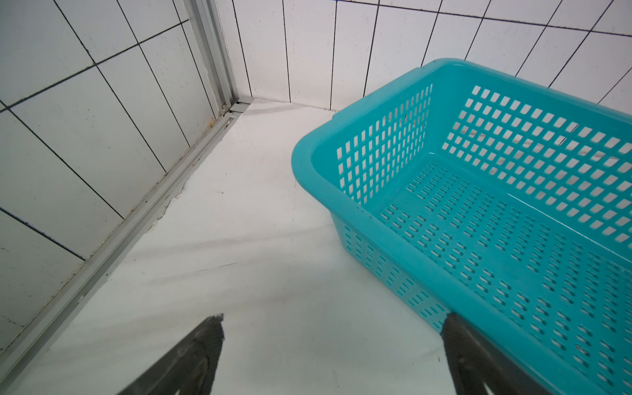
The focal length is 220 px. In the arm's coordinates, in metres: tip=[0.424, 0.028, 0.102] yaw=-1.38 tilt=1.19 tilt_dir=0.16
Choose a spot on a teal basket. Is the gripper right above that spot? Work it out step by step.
Teal basket: at (468, 173)
Where the gripper would land: (318, 358)
Error right in the image ≈ 0.188 m
Error up in the image ≈ 0.187 m
Image right, in the arm's axes = (cos(yaw), sin(yaw)) = (cos(-1.38), sin(-1.38)) = (0.190, -0.982)
Image up, in the arm's axes = (-sin(yaw), cos(yaw)) = (0.982, 0.190)
Move = error right × image right + error up × image up = 0.188 × (0.190, -0.982) + 0.187 × (0.982, 0.190) = (0.219, -0.149) m
Goal = tip + move = (0.424, 0.028) + (0.219, -0.149) = (0.643, -0.121) m
Length of the move = √(0.219² + (-0.149)²) = 0.265 m
Lined up (within 0.02 m)? 0.265 ≥ 0.02, so no
